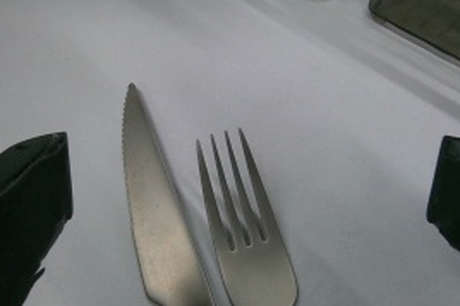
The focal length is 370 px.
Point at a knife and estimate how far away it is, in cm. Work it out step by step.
Position in the image: (155, 212)
Endpoints: (131, 214), (177, 199)
Size in the image = sqrt((177 - 131)^2 + (214 - 199)^2) = 48 px
True size ≈ 1.8 cm
Distance from the camera = focal length * true size / size in the image = 370 * 1.8 / 48 = 13.9 cm
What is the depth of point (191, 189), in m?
0.15
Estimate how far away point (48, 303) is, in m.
0.12
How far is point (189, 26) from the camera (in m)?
0.21
